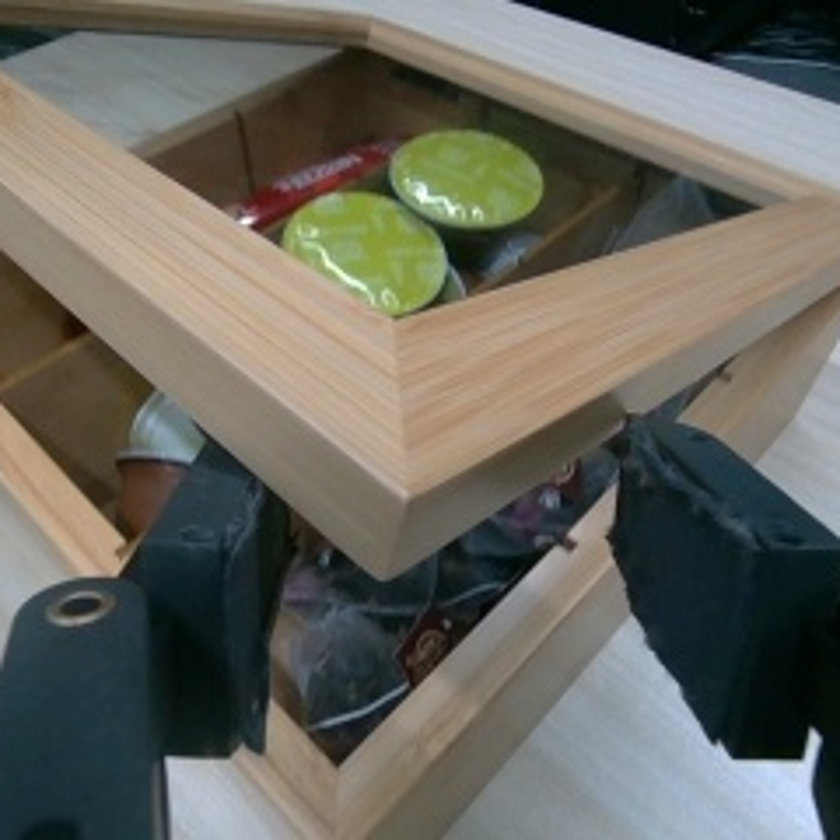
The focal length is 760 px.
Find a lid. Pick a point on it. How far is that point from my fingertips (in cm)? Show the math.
Where the fingertips would meet: at (447, 463), depth ≈ 11.2 cm
Lid: at (463, 176), depth ≈ 26.3 cm
Forward = object depth - fingertip depth = 26.3 - 11.2 = 15.1 cm
Right of the fingertips ≈ 1.8 cm
Down from the fingertips ≈ -9.0 cm
Straight-line distance = √(forward² + right² + down²) = √(15.1² + 1.8² + (-9.0)²) = 17.7 cm
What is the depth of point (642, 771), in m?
0.205
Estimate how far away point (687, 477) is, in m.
0.080
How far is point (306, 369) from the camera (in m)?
0.084
